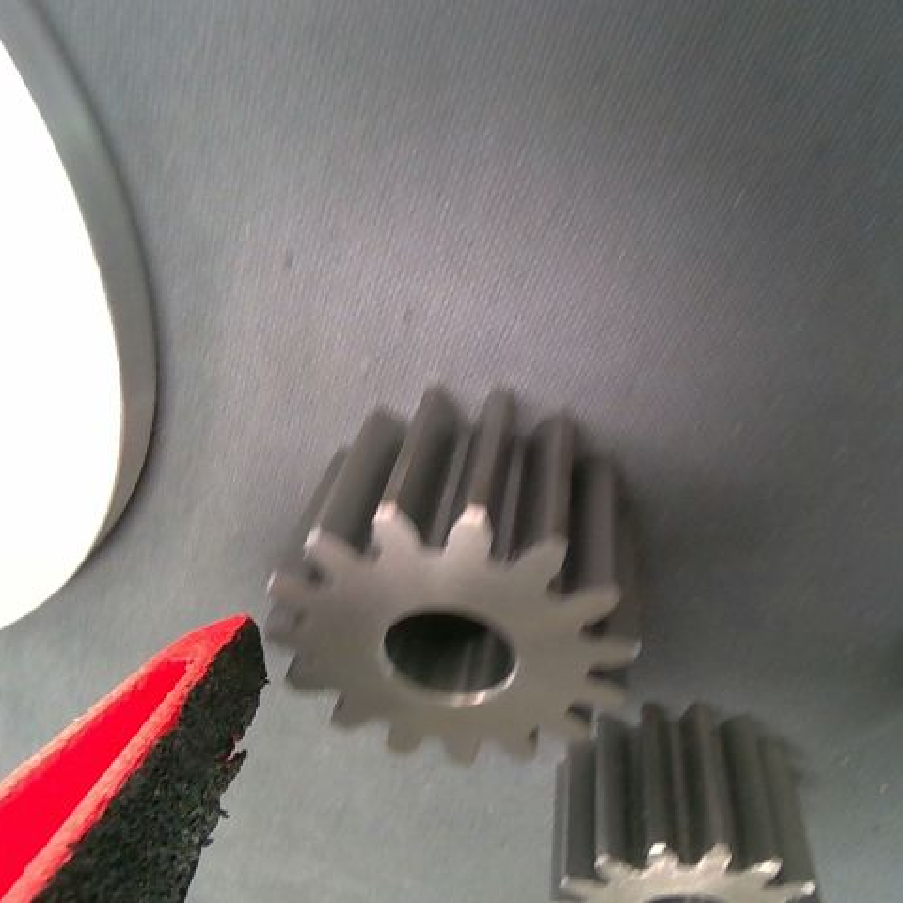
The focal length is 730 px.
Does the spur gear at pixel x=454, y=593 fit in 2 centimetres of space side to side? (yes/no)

no

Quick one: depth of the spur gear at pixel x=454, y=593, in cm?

around 7.6 centimetres

